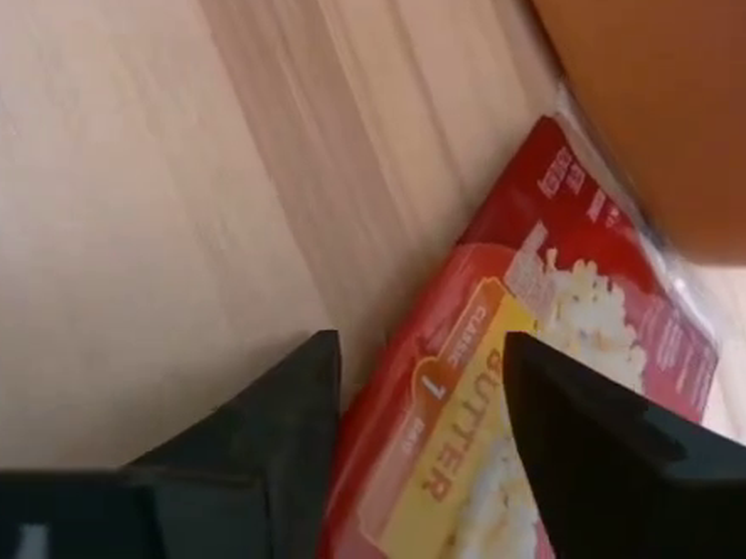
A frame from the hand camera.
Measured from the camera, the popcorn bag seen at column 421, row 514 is 10.4 cm away.
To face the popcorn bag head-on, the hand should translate 0.2 cm left and 2.6 cm down.
